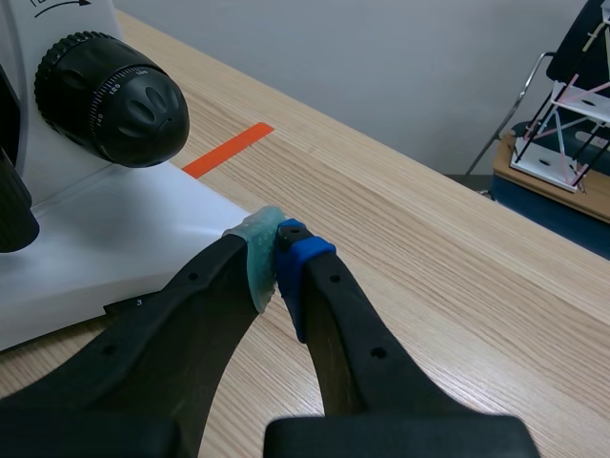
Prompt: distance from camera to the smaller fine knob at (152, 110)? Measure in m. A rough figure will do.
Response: 0.16 m

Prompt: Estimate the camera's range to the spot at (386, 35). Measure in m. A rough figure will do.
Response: 1.03 m

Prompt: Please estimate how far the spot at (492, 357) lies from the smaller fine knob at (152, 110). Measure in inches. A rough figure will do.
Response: 10 in

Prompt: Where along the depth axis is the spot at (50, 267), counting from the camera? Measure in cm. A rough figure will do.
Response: 19 cm

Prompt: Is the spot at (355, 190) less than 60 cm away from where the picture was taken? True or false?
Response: true

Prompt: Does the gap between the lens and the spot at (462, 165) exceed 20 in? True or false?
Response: true

